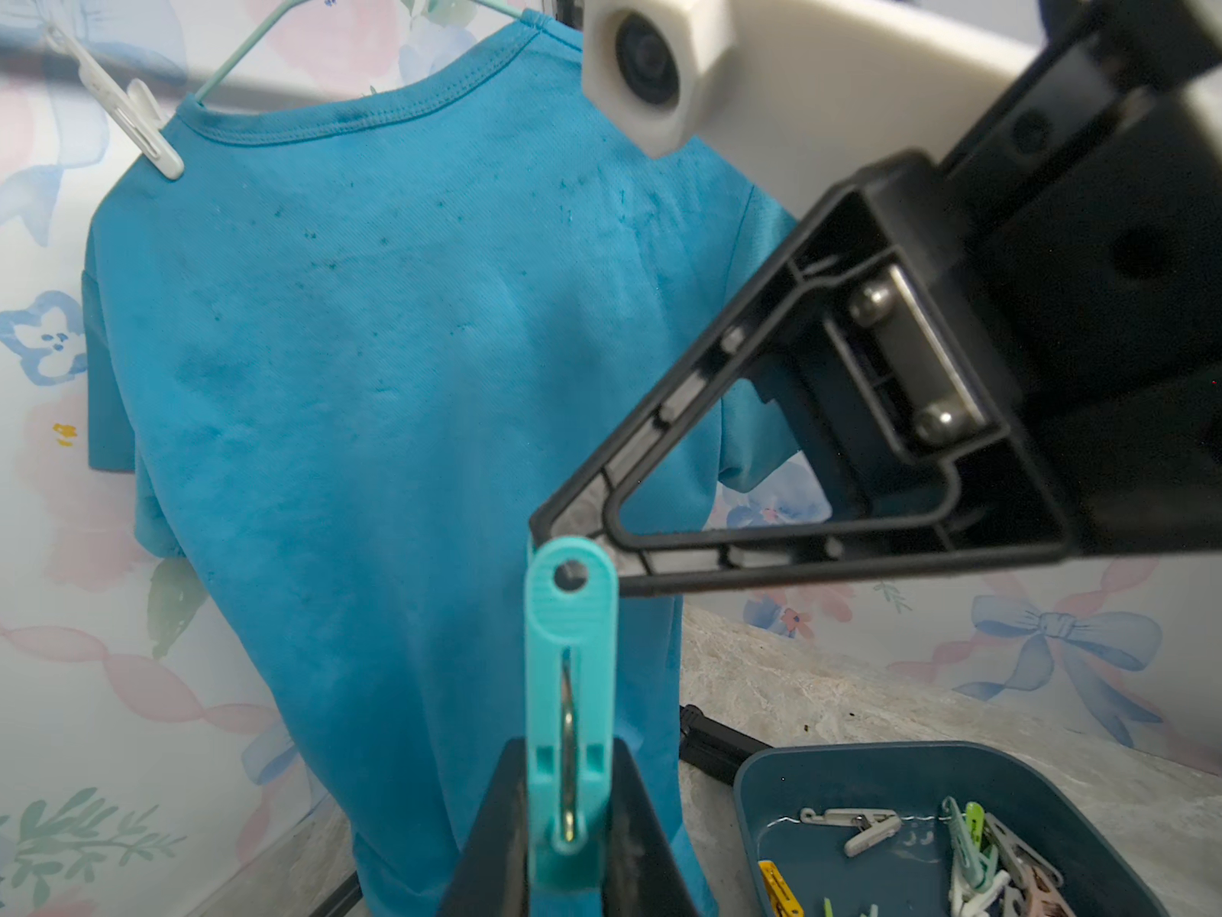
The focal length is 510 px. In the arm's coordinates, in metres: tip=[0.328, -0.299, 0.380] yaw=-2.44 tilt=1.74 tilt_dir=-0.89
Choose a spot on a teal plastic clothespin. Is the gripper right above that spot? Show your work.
Teal plastic clothespin: pixel (569, 571)
Going straight down, the gripper lands at: (566, 757)
Offset right in the image ≈ 0.006 m
Offset up in the image ≈ -0.007 m (as if seen from straight overhead; perspective puts the point's pixel above the landing spot)
Image right, in the arm's axes = (cos(yaw), sin(yaw)) = (cos(-2.44), sin(-2.44)) = (-0.764, -0.645)
Image up, in the arm's axes = (-sin(yaw), cos(yaw)) = (0.645, -0.764)
Move = offset right * image right + offset up * image up = 0.006 * (-0.764, -0.645) + (-0.007) * (0.645, -0.764) = (-0.009, 0.001) m
New position = tip + move = (0.328, -0.299) + (-0.009, 0.001) = (0.319, -0.298) m
Distance to move = sqrt((-0.009)^2 + 0.001^2) = 0.009 m
Lined up (within 0.02 m)? 0.009 < 0.02, so yes
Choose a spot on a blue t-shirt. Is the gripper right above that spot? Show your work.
Blue t-shirt: pixel (416, 278)
Going straight down, the gripper lands at: (566, 757)
Offset right in the image ≈ -0.070 m
Offset up in the image ≈ 0.225 m
Image right, in the arm's axes = (cos(yaw), sin(yaw)) = (cos(-2.44), sin(-2.44)) = (-0.764, -0.645)
Image up, in the arm's axes = (-sin(yaw), cos(yaw)) = (0.645, -0.764)
Move = offset right * image right + offset up * image up = -0.070 * (-0.764, -0.645) + 0.225 * (0.645, -0.764) = (0.199, -0.127) m
New position = tip + move = (0.328, -0.299) + (0.199, -0.127) = (0.527, -0.426) m
Distance to move = sqrt(0.199^2 + (-0.127)^2) = 0.236 m
Lined up (within 0.02 m)? 0.236 >= 0.02, so no
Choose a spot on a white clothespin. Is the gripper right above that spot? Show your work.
White clothespin: pixel (161, 154)
Going straight down, the gripper lands at: (566, 757)
Offset right in the image ≈ -0.206 m
Offset up in the image ≈ 0.250 m
Image right, in the arm's axes = (cos(yaw), sin(yaw)) = (cos(-2.44), sin(-2.44)) = (-0.764, -0.645)
Image up, in the arm's axes = (-sin(yaw), cos(yaw)) = (0.645, -0.764)
Move = offset right * image right + offset up * image up = -0.206 * (-0.764, -0.645) + 0.250 * (0.645, -0.764) = (0.319, -0.058) m
New position = tip + move = (0.328, -0.299) + (0.319, -0.058) = (0.647, -0.357) m
Distance to move = sqrt(0.319^2 + (-0.058)^2) = 0.324 m
Lined up (within 0.02 m)? 0.324 >= 0.02, so no
